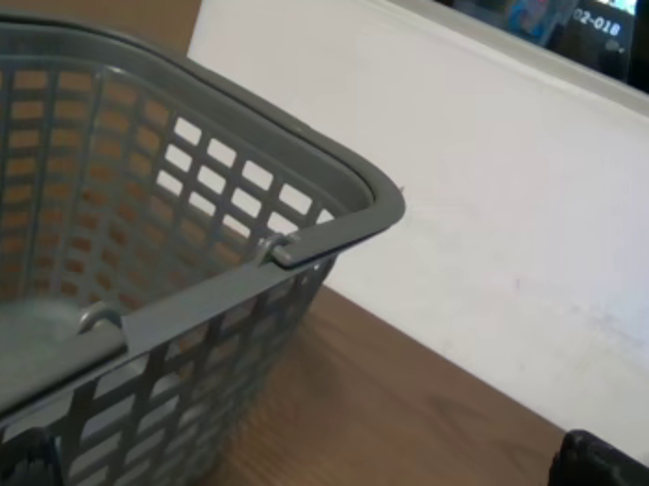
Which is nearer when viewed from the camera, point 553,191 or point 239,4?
point 553,191

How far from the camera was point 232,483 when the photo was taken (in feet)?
1.581

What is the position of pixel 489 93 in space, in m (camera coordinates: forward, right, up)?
(0.681, 0.183, 0.167)

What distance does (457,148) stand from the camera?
0.708 meters

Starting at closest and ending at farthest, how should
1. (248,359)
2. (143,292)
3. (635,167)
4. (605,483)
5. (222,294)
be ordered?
(605,483), (222,294), (248,359), (143,292), (635,167)

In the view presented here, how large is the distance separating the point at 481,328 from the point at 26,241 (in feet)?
1.700

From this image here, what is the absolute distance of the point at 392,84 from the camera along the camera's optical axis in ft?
2.379

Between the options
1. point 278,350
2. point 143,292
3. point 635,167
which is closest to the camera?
point 278,350

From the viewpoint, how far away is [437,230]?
2.428 feet

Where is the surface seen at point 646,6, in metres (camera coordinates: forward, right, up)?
(0.630, 0.331, 0.244)

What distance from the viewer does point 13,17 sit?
0.400 meters

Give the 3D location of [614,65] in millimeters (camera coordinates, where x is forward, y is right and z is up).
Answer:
(655, 311, 190)

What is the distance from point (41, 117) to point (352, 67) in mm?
401

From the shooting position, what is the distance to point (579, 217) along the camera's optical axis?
0.668 metres

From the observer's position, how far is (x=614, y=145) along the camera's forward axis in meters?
0.640

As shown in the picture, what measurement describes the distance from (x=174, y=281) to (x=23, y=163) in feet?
0.487

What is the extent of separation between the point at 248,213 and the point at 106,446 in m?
0.222

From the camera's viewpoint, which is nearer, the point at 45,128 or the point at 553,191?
the point at 45,128

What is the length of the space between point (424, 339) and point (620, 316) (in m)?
0.229

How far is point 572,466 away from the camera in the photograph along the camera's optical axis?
0.089 metres

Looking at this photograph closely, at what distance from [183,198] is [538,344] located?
1.533 ft

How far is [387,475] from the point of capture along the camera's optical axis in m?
0.553

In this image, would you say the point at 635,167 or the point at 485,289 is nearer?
the point at 635,167
